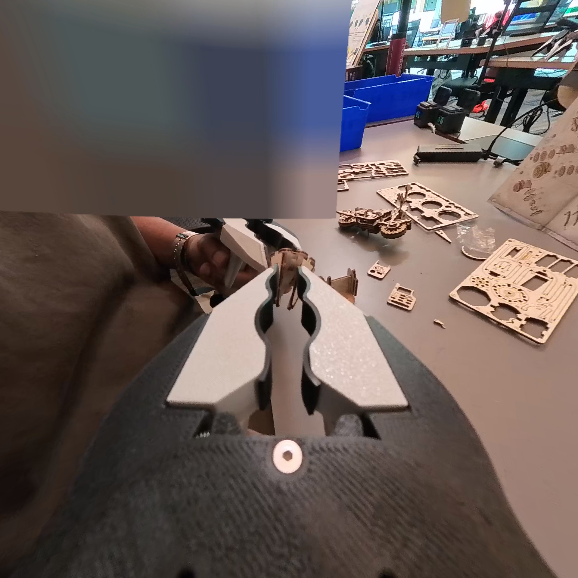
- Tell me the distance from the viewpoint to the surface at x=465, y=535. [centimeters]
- Roughly 4.0 centimeters from the viewpoint.
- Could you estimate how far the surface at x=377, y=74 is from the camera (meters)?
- 3.587 meters, roughly.
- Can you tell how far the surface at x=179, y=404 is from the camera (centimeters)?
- Somewhere near 6.3 centimeters.
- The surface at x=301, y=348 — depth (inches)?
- It's about 10.5 inches away.
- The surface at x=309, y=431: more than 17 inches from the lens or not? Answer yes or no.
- no
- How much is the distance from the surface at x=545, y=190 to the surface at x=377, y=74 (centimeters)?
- About 453.3 centimeters apart.
